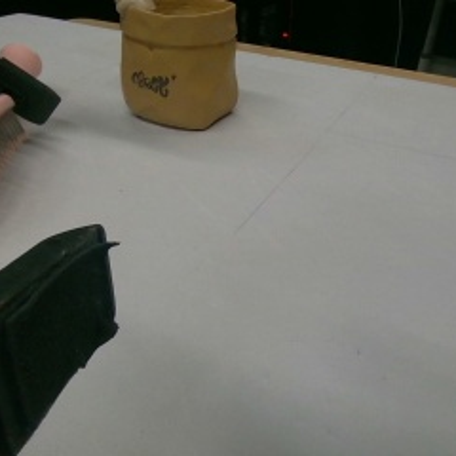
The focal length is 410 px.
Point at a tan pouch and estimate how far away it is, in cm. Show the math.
Pixel: (177, 46)
Endpoints: (122, 64), (234, 64)
Apparent size = 234 - 122 = 112 px
Physical size ≈ 7.7 cm
Distance = focal length · physical size / apparent size = 410 · 7.7 / 112 = 28.2 cm
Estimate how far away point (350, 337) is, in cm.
15.9
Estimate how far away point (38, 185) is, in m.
0.233
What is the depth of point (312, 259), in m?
0.193
